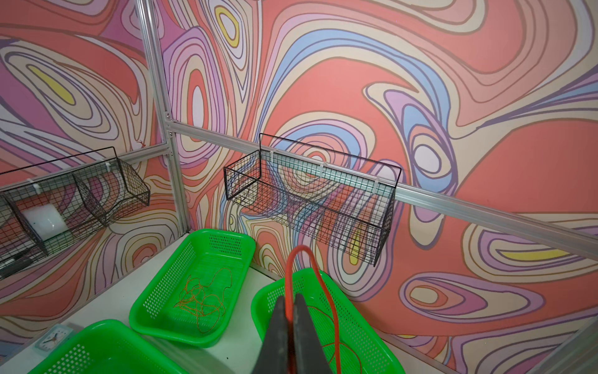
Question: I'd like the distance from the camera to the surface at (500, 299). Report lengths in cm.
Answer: 47.5 cm

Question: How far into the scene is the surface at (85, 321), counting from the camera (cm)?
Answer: 61.4 cm

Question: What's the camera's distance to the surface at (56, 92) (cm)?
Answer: 53.3 cm

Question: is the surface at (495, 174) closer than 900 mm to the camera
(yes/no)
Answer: Yes

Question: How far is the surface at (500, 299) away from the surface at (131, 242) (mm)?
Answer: 1130 mm

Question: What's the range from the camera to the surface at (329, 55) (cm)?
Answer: 47.9 cm

